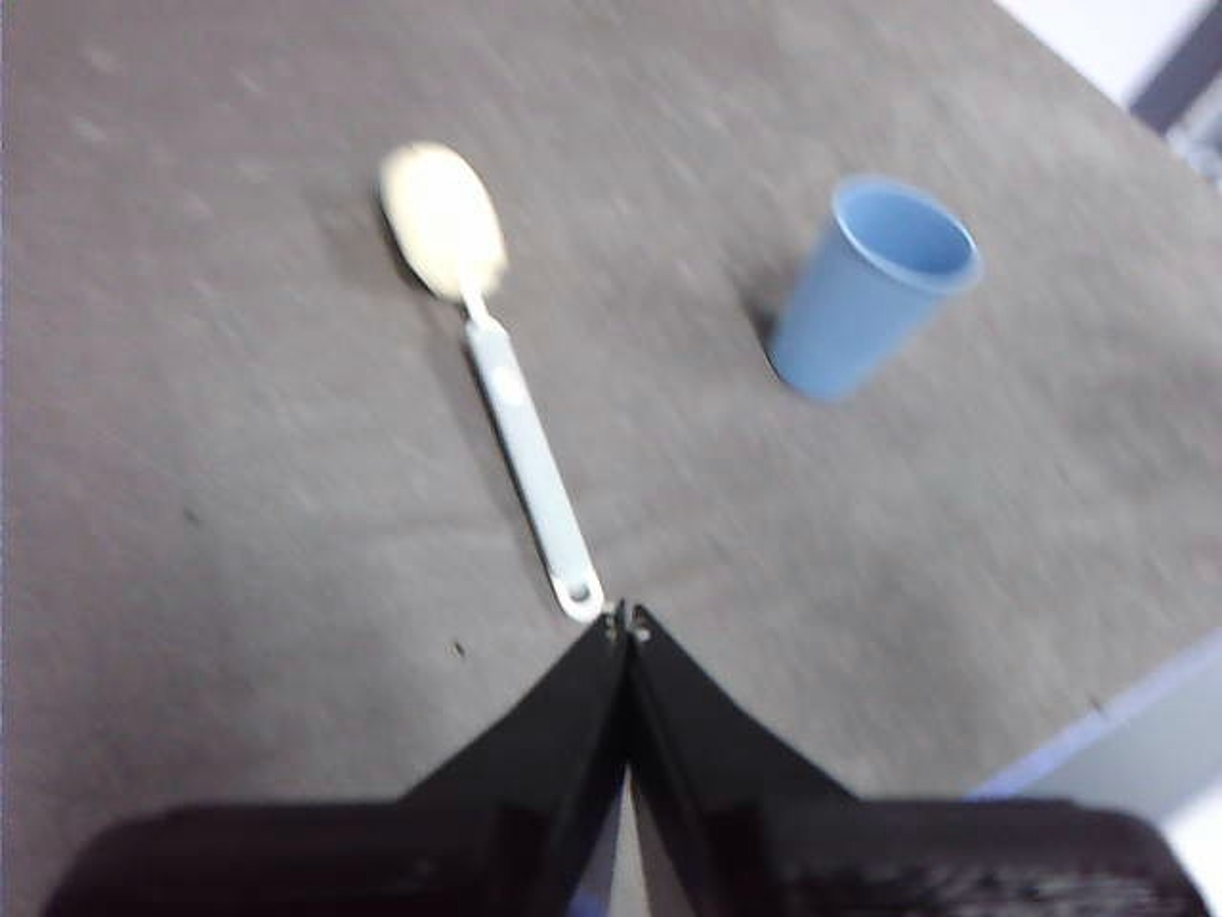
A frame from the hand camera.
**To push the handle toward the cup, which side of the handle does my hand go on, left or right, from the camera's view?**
left

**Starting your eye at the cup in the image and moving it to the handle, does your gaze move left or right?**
left

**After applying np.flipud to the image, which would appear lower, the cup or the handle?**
the cup

